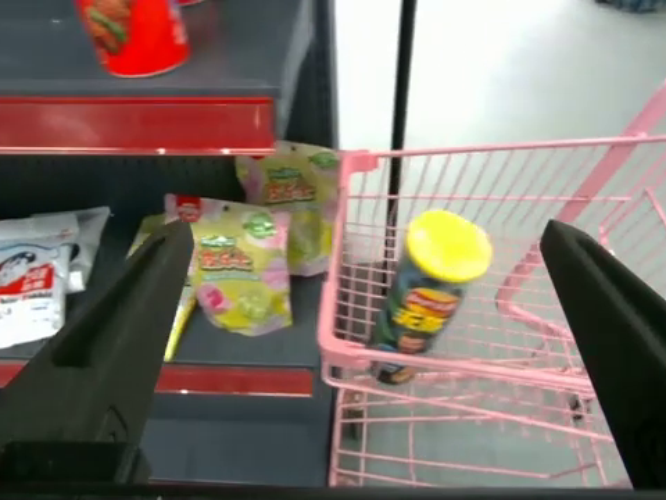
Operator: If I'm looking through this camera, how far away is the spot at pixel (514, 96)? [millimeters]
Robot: 2054 mm
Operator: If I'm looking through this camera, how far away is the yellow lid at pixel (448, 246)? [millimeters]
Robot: 366 mm
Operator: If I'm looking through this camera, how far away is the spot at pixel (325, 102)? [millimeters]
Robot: 640 mm
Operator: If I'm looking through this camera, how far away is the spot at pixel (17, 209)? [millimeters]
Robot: 816 mm
